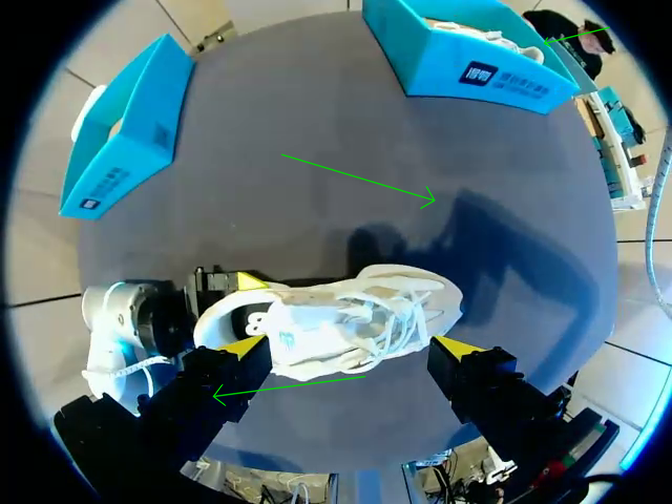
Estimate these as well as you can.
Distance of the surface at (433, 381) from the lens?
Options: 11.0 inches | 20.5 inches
11.0 inches
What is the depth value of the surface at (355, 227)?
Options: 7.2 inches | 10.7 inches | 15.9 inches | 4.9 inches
10.7 inches
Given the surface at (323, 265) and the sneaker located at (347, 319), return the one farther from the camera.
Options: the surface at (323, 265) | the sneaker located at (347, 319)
the surface at (323, 265)
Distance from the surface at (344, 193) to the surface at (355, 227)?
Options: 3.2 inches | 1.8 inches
1.8 inches
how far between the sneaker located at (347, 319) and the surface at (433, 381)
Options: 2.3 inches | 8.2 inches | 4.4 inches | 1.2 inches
8.2 inches
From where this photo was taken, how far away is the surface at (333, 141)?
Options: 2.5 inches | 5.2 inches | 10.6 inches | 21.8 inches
10.6 inches
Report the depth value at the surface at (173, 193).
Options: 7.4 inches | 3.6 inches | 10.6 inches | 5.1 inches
10.6 inches
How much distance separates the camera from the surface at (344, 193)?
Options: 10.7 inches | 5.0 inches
10.7 inches
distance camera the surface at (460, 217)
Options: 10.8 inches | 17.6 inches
10.8 inches
